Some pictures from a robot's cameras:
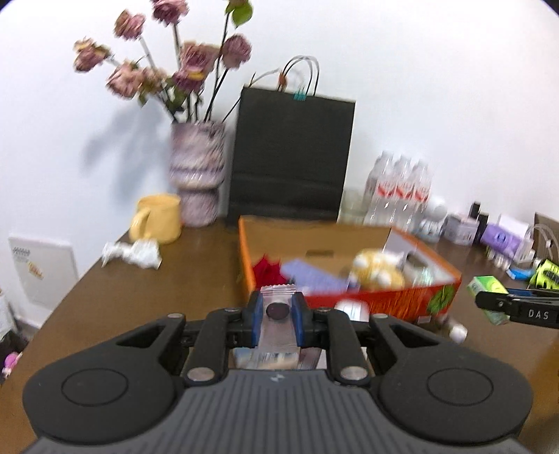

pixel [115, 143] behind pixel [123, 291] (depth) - 26.4 cm
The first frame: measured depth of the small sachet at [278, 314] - 12.7 cm
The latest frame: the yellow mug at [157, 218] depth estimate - 46.5 cm
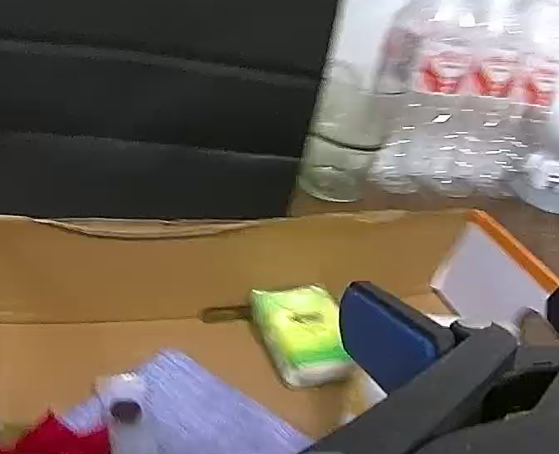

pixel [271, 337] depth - 35.2 cm
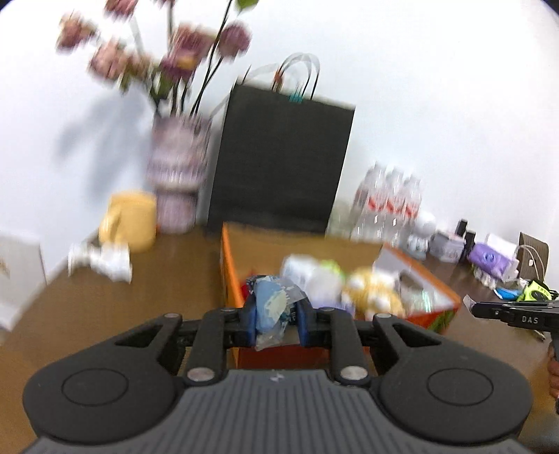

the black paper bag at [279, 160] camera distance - 50.3 cm
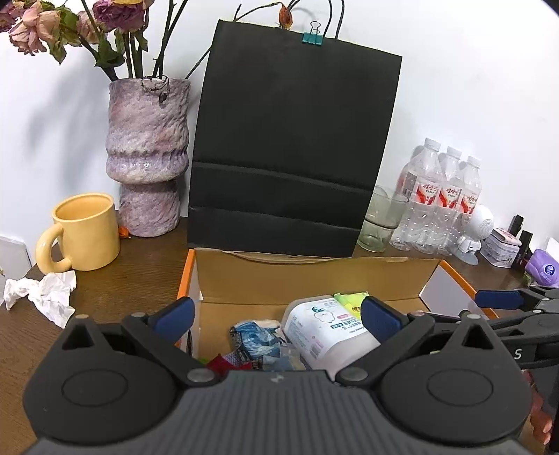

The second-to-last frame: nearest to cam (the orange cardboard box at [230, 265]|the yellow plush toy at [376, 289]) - the orange cardboard box
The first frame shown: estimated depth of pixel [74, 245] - 69.0 cm
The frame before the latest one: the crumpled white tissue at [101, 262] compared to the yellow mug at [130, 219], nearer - the crumpled white tissue
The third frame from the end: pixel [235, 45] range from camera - 39.6 cm
